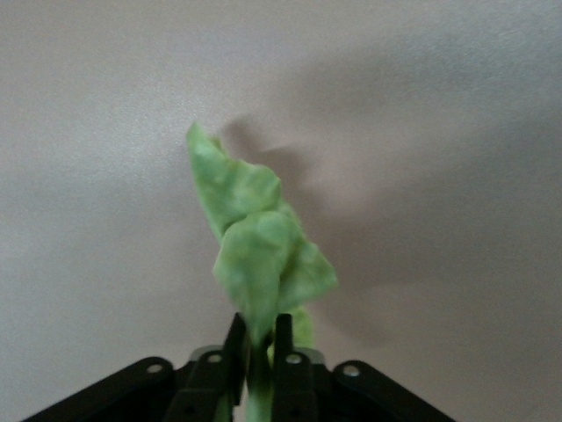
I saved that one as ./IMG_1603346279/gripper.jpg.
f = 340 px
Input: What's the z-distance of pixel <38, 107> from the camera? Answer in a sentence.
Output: I'd say 186 mm.
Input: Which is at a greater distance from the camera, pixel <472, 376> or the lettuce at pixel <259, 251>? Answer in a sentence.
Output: I think pixel <472, 376>.
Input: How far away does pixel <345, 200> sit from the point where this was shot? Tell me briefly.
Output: About 191 mm from the camera.
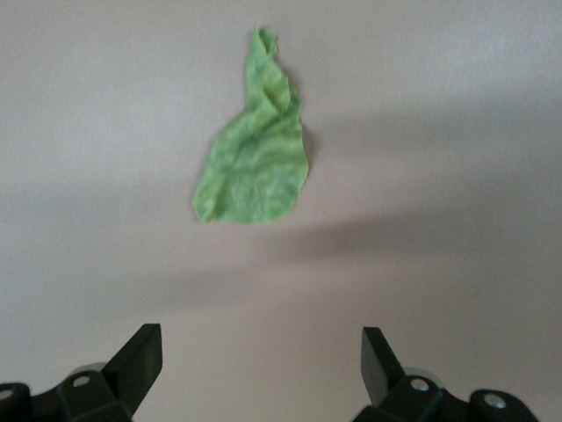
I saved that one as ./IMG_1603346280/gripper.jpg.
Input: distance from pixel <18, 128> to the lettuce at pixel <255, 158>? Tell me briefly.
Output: ~198 mm
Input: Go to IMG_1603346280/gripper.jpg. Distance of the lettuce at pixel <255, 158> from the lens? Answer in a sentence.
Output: The lettuce at pixel <255, 158> sits about 265 mm away.
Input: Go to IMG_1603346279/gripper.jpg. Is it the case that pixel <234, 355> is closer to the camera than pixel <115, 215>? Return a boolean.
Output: true
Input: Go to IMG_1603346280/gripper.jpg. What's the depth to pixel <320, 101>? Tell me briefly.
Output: About 260 mm.
